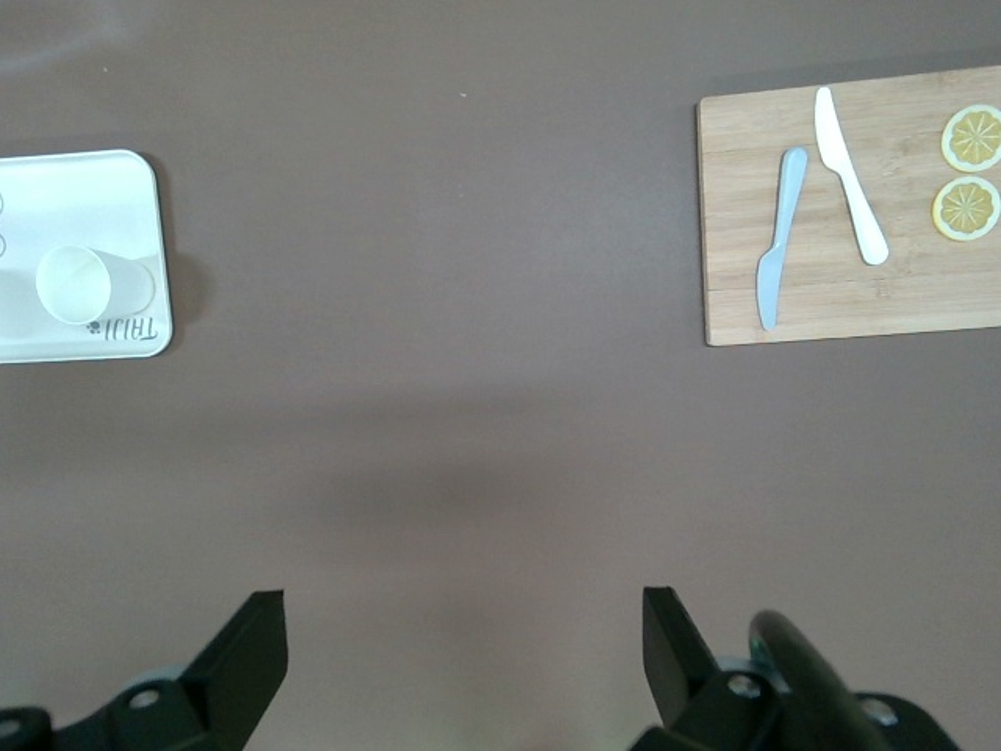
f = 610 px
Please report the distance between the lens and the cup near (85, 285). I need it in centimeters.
About 59.5 centimeters
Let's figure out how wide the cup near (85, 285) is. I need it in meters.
About 0.068 meters
